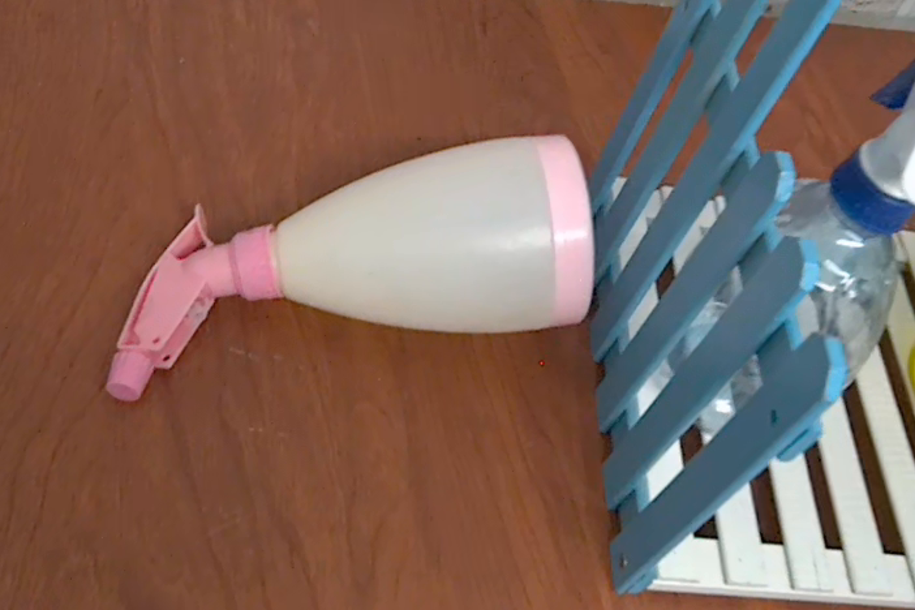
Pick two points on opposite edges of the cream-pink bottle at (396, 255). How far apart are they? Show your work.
Physical size ≈ 19.8 cm
Opposite edges: (134, 301), (591, 221)
Size in the image = √((591 - 134)² + (301 - 221)²) = 464 px
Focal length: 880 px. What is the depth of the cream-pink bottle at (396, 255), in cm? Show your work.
Distance from the camera = focal length · physical size / size in the image = 880 · 19.8 / 464 = 37.6 cm
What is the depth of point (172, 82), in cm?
46.6
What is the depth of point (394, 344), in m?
0.412
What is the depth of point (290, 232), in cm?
38.4
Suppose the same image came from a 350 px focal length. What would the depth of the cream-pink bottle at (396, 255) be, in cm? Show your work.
Distance from the camera = focal length · physical size / size in the image = 350 · 19.8 / 464 = 14.9 cm
